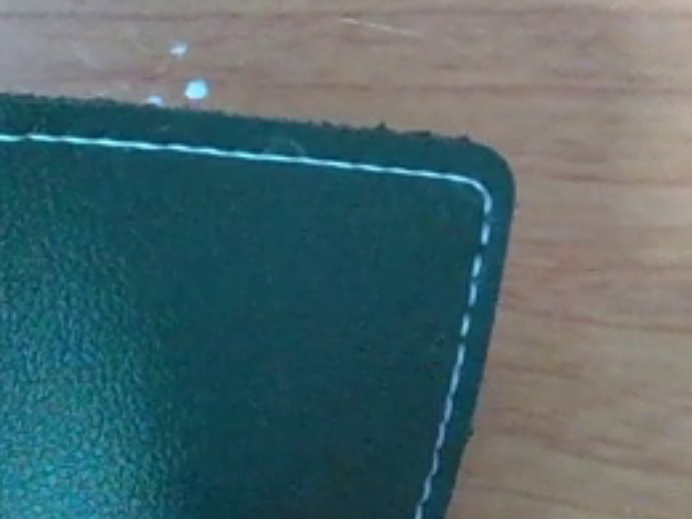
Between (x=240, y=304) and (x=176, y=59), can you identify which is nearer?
(x=240, y=304)

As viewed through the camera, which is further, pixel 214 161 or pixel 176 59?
pixel 176 59

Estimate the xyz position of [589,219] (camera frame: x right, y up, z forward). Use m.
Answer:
(0.027, 0.004, 0.123)

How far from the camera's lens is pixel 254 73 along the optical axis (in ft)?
0.45

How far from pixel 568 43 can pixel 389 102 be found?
0.02 m

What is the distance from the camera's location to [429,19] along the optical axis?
0.13m

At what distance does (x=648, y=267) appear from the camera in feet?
0.40

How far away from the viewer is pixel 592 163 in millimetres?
123

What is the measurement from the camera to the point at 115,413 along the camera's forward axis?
0.09m

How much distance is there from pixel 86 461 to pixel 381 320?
30mm

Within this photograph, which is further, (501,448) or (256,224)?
(501,448)

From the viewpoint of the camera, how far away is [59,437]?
91mm

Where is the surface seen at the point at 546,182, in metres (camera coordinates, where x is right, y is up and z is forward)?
(0.023, 0.009, 0.125)

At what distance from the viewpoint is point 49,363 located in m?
0.09

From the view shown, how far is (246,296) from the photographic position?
0.09 metres

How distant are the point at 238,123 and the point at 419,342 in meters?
0.03

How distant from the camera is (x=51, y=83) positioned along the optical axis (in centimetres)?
15.0

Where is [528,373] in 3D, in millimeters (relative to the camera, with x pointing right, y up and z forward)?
(21, -13, 125)

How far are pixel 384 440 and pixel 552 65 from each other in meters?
0.05

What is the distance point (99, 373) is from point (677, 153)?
6.8 cm

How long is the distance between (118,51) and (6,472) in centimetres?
7.3
